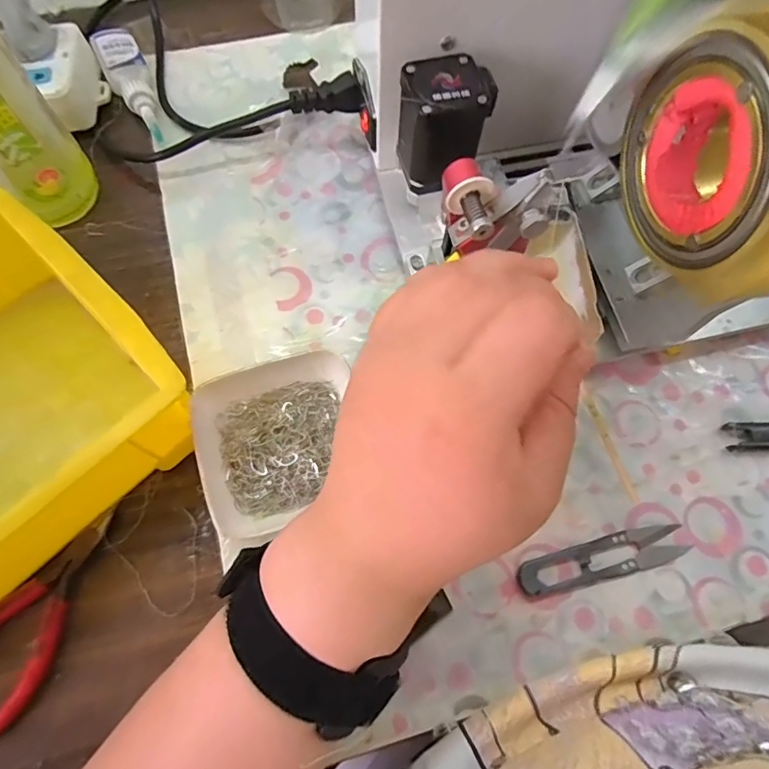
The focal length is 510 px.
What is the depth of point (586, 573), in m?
0.282
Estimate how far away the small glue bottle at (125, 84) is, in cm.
40.3
